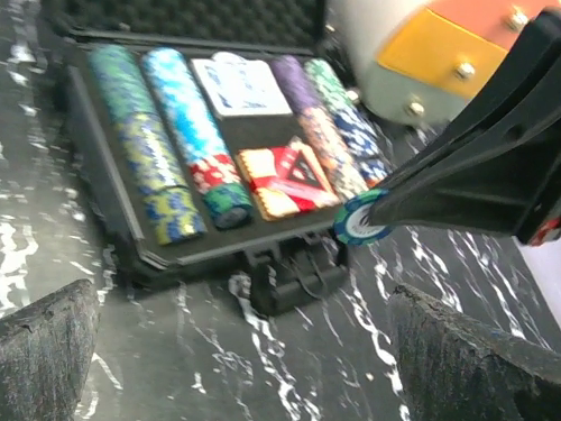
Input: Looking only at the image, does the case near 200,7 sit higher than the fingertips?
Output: Yes.
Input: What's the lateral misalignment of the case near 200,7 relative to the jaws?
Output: Left: 4.8 cm.
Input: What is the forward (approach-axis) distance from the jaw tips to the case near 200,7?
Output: 40.9 cm.
